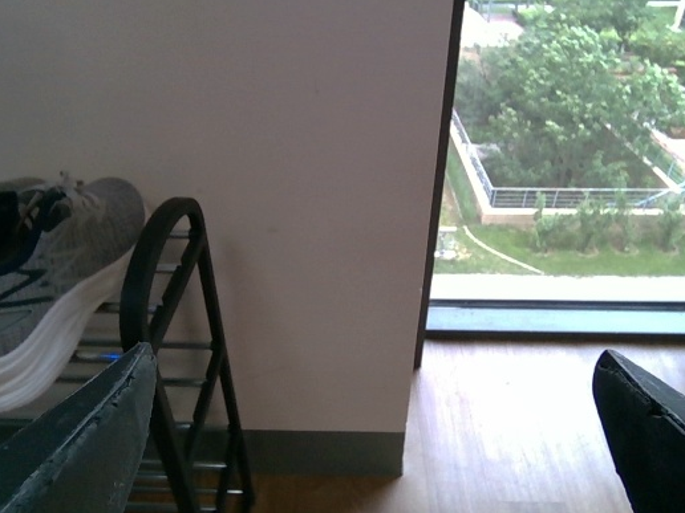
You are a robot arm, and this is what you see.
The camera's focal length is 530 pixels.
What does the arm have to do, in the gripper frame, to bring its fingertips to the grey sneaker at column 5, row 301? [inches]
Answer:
Left by 8.4 in, down by 5.0 in, forward by 7.5 in.
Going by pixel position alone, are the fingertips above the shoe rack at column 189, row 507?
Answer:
Yes.
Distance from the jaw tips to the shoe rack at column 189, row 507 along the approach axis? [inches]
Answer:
8.4 in.
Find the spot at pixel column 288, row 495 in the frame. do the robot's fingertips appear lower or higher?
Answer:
Higher.
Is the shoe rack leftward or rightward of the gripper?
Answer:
Left.
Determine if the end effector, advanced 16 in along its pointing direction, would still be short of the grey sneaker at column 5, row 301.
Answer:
No.
